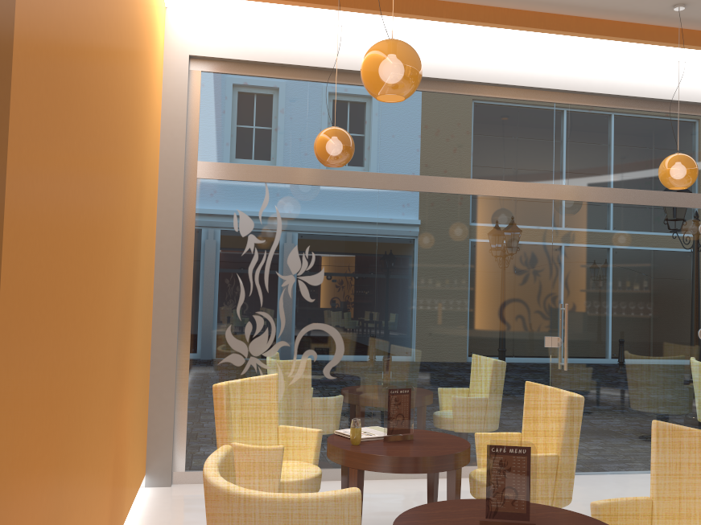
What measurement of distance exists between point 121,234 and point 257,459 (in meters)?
1.48

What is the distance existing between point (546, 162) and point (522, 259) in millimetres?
929

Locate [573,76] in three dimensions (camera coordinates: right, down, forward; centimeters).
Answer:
(204, -170, 649)

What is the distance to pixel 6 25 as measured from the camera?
1777 mm

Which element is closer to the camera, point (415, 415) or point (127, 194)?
point (127, 194)

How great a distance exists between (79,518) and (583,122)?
17.8ft

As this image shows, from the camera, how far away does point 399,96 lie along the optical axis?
139 inches

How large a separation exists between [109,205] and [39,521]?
5.25 feet

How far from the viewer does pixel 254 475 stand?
4.11 metres

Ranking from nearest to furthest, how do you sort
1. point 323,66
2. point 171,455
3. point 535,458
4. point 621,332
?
point 535,458 < point 171,455 < point 323,66 < point 621,332

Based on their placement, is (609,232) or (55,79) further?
(609,232)

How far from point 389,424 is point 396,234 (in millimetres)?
2267

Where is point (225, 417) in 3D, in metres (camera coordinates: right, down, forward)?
(-0.73, 0.91, 4.19)

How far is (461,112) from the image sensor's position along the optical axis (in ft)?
20.9

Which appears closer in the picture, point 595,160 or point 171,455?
point 171,455

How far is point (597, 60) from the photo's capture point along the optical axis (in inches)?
257

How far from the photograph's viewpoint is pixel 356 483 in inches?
157

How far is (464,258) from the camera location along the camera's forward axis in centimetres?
632

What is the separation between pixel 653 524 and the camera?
10.4 ft

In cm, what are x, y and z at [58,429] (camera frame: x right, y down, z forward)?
(-102, 59, 252)

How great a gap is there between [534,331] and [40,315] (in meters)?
4.96

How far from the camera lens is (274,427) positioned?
15.6ft

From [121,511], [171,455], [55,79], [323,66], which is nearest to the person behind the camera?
[55,79]
